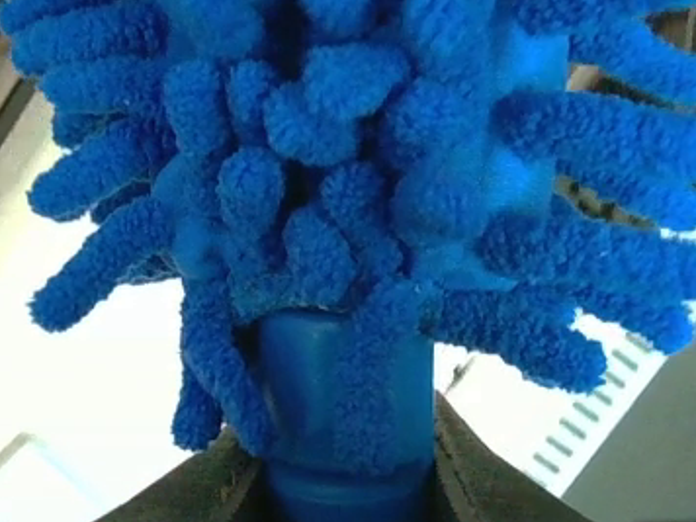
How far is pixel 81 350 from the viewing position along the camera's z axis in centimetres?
36.3

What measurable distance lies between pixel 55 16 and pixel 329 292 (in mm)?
54

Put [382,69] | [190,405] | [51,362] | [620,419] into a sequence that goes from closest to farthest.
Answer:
[382,69] < [190,405] < [51,362] < [620,419]

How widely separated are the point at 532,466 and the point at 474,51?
1.118ft

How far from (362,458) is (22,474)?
0.313 metres

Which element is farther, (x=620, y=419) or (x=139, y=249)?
(x=620, y=419)

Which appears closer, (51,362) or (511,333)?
(511,333)

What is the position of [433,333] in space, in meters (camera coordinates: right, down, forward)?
(0.011, 0.009, 0.099)

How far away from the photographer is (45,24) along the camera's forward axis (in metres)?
0.105

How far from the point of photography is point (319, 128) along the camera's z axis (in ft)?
0.284

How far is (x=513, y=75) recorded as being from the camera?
0.300 ft

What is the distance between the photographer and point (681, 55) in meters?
0.098

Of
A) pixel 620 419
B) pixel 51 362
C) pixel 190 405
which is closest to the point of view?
pixel 190 405

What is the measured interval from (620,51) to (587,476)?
33.8 centimetres

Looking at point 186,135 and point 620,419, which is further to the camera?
point 620,419

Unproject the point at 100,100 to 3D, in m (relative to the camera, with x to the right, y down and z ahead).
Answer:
(-0.033, -0.021, 0.104)

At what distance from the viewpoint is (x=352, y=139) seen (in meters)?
0.089

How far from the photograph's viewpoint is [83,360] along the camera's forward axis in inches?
14.30

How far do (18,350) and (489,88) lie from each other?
0.326 metres

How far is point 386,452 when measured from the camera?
0.322 ft

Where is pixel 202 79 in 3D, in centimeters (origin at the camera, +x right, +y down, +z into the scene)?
(-1.7, -2.1, 9.1)

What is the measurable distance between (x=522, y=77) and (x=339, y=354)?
0.040 meters

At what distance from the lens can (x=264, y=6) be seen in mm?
90
